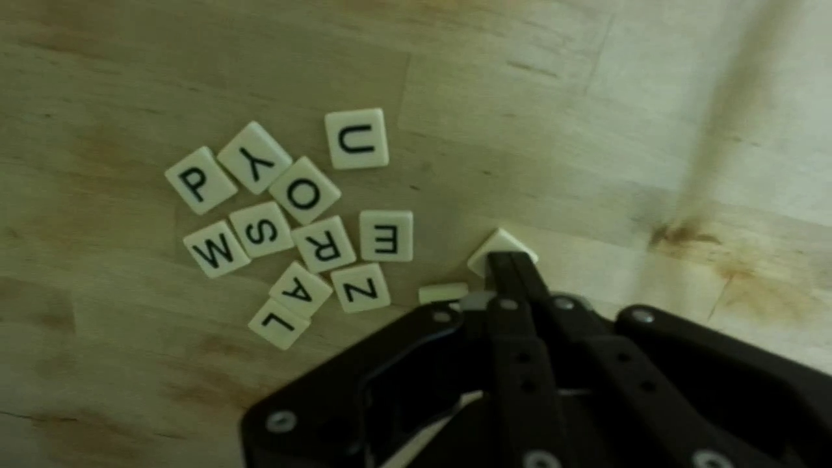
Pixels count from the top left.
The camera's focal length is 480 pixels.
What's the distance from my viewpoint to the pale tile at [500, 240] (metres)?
Approximately 0.171 m
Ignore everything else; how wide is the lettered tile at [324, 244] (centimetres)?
Approximately 1.9 cm
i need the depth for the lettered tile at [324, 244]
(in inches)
Approximately 6.7 in
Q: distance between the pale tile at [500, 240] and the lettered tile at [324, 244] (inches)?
Approximately 2.5 in
